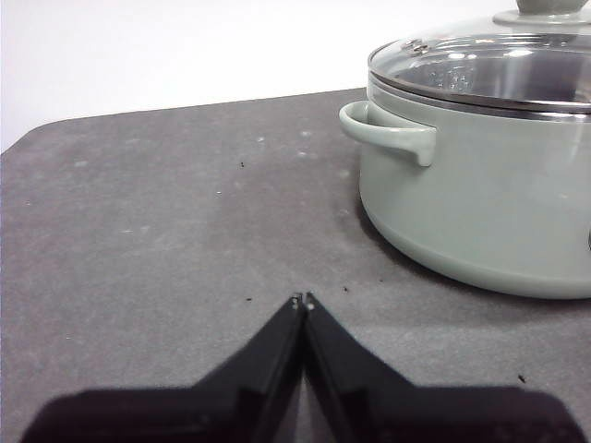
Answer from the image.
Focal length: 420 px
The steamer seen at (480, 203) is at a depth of 250 mm.
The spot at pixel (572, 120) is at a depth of 210 mm.
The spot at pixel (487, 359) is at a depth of 251 mm.
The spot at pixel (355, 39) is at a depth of 756 mm.
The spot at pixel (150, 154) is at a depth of 573 mm.
